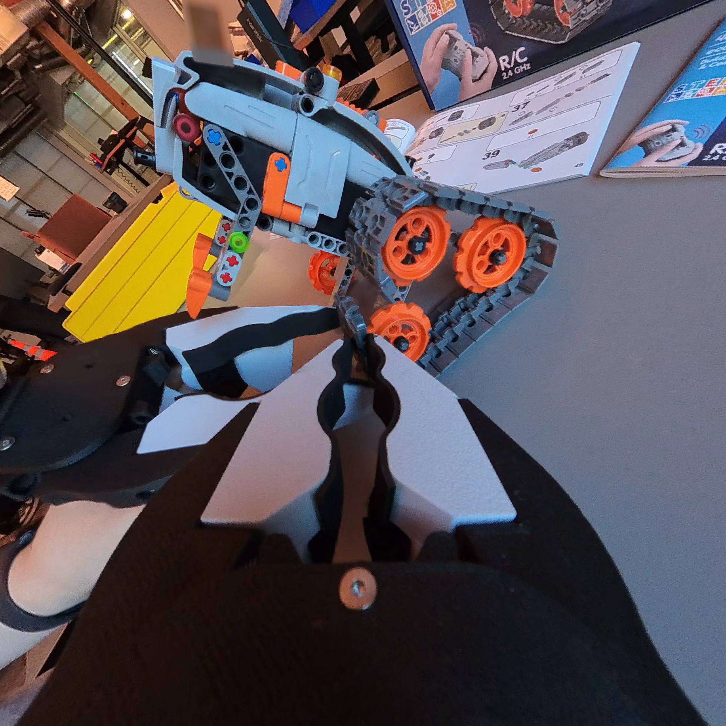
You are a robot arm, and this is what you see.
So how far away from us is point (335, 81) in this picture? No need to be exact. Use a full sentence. Measured from the camera, point (335, 81) is 0.13 meters away.
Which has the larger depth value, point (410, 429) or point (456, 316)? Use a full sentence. For point (410, 429) versus point (456, 316), the deeper object is point (456, 316).
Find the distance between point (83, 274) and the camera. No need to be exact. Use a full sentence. The distance between the lens and point (83, 274) is 1.31 meters.
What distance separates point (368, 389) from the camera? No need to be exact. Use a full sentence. Point (368, 389) appears at a camera distance of 0.14 meters.
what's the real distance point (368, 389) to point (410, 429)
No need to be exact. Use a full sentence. As the crow flies, point (368, 389) to point (410, 429) is 0.06 meters.
